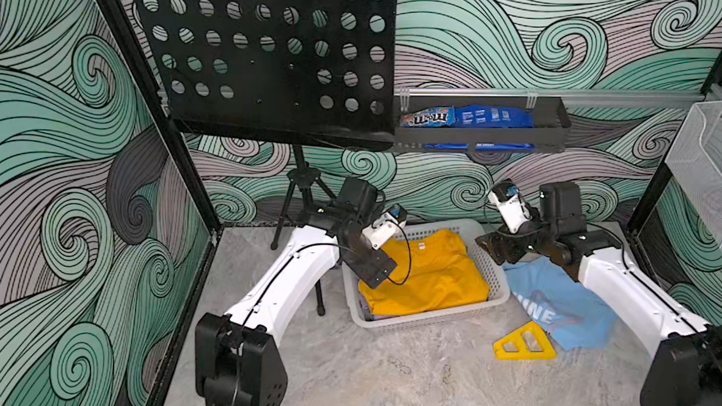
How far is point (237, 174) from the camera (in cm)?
115.9
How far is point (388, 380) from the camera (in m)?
0.95
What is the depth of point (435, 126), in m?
0.93
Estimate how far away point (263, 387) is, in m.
0.51
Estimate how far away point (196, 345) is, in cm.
51.1
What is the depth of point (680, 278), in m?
1.09
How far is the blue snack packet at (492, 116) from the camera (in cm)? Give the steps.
Endpoints: (450, 116), (534, 116)
Real size ≈ 18.6 cm
Size in pixels = 534 − 450 = 84 px
Focal length ≈ 440 px
Depth = focal length × real size ÷ size in pixels = 440 × 18.6 ÷ 84 = 97.4 cm
